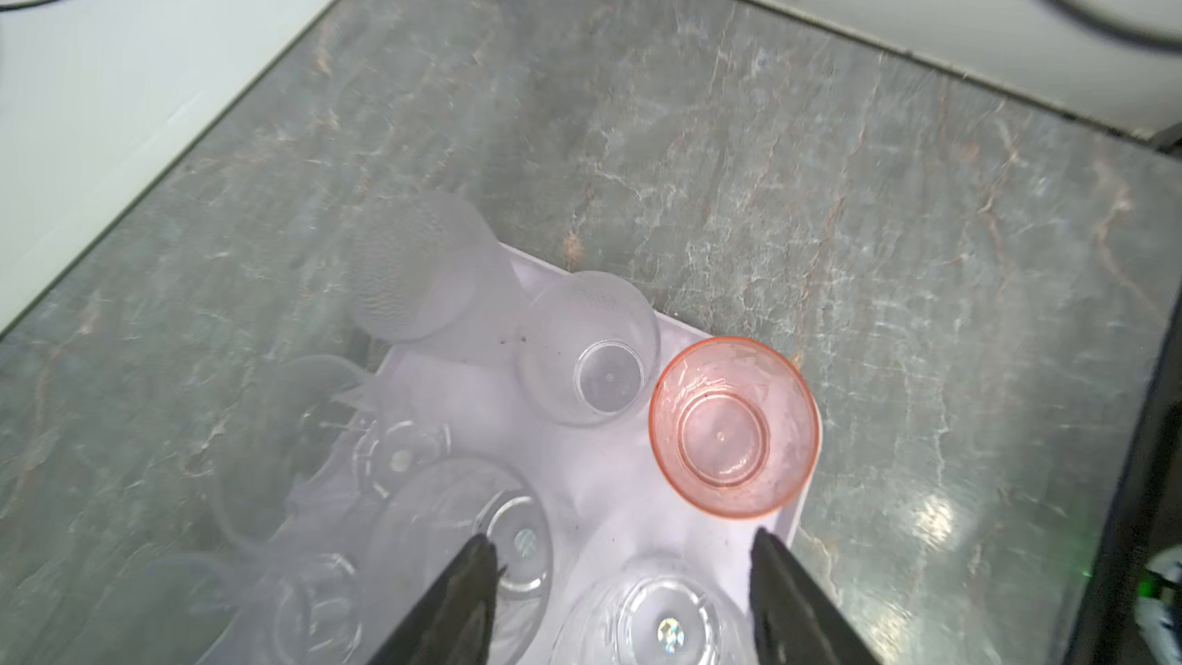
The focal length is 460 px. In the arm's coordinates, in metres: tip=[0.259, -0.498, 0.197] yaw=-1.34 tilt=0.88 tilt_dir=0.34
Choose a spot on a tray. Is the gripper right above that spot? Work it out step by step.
Tray: at (597, 484)
Where the gripper would land: (663, 521)
Offset right in the picture: about -0.039 m
Offset up in the picture: about 0.019 m
Picture right, in the arm's axes = (cos(yaw), sin(yaw)) = (cos(-1.34), sin(-1.34)) = (0.229, -0.973)
Picture up, in the arm's axes = (-sin(yaw), cos(yaw)) = (0.973, 0.229)
Move = offset right * picture right + offset up * picture up = -0.039 * (0.229, -0.973) + 0.019 * (0.973, 0.229) = (0.010, 0.042) m
Goal = tip + move = (0.259, -0.498) + (0.010, 0.042) = (0.269, -0.456) m
Distance to move = sqrt(0.010^2 + 0.042^2) = 0.043 m
Lined up (within 0.02 m)? 0.043 >= 0.02, so no
